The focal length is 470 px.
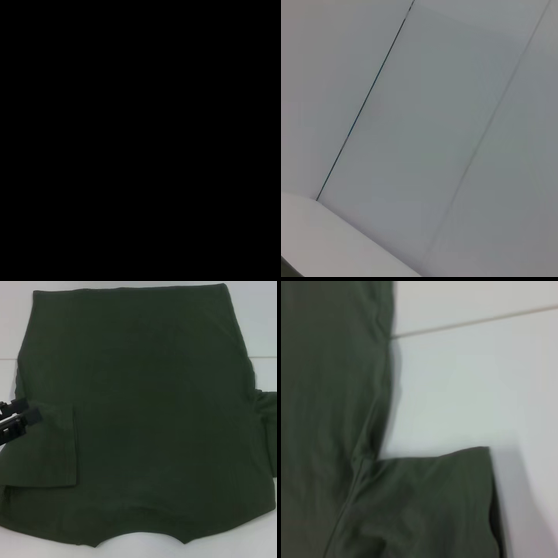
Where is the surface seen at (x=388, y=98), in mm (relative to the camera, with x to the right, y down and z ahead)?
(-83, -108, 1277)

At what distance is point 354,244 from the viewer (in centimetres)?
105.0

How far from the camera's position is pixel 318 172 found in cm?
127.6

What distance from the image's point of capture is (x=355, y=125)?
1.307 meters

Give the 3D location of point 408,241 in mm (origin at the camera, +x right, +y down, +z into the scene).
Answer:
(-27, 246, 1128)

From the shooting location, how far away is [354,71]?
1.250 m

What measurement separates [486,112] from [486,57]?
14.3 centimetres

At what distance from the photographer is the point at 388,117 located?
1259 millimetres

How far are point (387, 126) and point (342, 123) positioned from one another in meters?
0.127

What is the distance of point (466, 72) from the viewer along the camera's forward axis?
1.175 m

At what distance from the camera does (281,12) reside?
105.0 centimetres

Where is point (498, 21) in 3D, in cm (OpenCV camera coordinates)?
(19.3, -28.7, 116.8)

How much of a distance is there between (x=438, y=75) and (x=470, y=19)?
164 millimetres

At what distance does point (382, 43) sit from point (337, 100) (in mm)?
205

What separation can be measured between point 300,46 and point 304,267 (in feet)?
1.794

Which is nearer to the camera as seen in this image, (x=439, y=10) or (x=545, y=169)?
(x=545, y=169)

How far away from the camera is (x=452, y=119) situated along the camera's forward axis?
1157 millimetres

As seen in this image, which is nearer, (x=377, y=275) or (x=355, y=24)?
(x=377, y=275)

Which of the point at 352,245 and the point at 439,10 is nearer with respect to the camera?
the point at 352,245

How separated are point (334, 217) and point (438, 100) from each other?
1.315 feet

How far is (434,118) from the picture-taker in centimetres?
118.4
